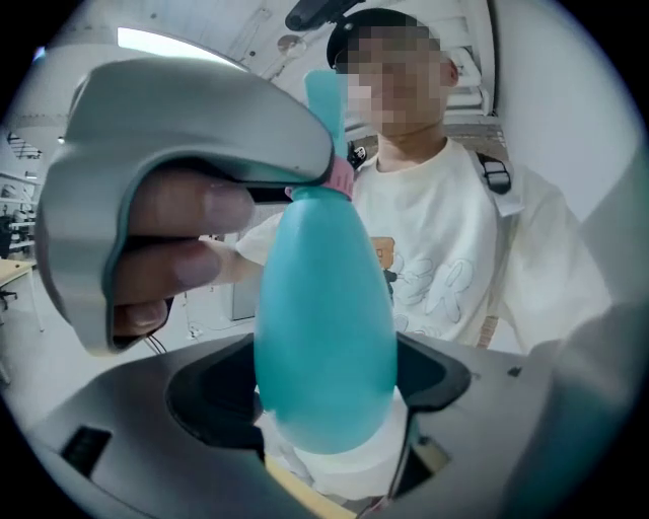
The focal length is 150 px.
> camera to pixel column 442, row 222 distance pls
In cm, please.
approx. 14.5 centimeters
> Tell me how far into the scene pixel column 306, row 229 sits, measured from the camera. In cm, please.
approx. 7.3 centimeters
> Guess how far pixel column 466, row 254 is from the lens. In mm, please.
approx. 125 millimeters
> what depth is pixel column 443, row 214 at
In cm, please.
approx. 14.5 centimeters
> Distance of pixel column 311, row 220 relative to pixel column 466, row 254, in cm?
approx. 16.3 centimeters
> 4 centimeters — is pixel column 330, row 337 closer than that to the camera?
no
